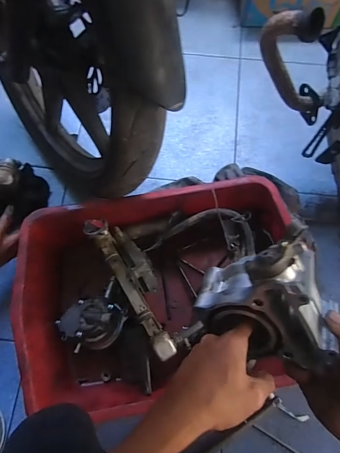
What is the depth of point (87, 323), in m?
0.596
